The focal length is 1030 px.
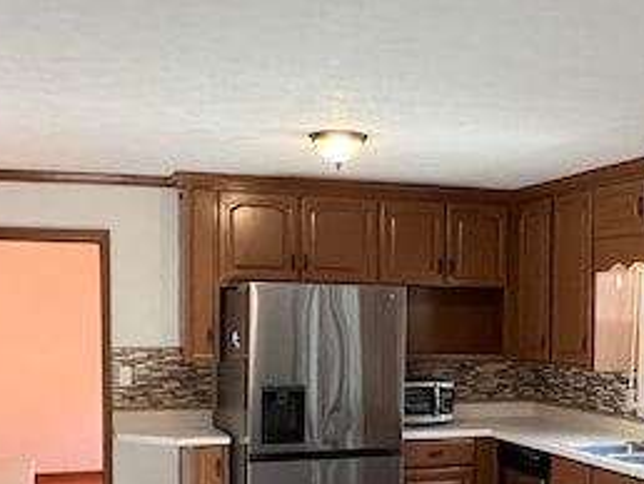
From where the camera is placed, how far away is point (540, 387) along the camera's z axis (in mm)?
6190

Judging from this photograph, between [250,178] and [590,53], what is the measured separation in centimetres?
289

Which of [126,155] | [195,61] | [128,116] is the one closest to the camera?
[195,61]

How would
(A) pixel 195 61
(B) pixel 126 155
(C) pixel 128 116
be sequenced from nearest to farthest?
(A) pixel 195 61
(C) pixel 128 116
(B) pixel 126 155

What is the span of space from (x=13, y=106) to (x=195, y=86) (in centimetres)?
80

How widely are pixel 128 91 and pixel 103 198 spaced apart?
234 cm

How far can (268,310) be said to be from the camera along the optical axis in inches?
202

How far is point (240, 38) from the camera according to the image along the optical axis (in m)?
2.77

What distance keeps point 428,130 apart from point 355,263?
1.69 meters

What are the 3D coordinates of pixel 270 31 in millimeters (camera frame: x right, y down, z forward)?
(-122, -519, 2685)

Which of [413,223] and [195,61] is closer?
[195,61]

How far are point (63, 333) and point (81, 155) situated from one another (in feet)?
14.0

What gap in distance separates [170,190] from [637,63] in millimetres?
3361

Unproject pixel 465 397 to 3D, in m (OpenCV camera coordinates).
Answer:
(0.87, 0.95, 6.16)

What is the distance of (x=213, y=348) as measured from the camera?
5.58 meters

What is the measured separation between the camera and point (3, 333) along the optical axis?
28.9ft

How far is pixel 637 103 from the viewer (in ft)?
11.4

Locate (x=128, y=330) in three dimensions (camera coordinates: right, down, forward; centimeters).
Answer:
(-105, 49, 572)

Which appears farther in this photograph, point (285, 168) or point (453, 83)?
point (285, 168)

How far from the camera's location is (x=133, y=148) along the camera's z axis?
472 cm

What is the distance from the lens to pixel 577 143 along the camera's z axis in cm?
426

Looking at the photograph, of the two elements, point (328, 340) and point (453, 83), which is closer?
point (453, 83)

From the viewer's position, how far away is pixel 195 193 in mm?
5484
